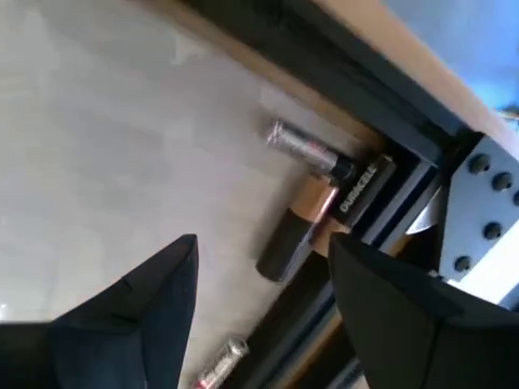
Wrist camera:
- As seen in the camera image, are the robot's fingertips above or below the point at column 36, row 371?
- Above.
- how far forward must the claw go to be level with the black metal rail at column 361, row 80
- About 1.1 inches.
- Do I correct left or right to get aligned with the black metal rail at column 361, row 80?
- Right.
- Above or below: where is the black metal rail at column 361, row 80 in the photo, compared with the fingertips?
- Above.
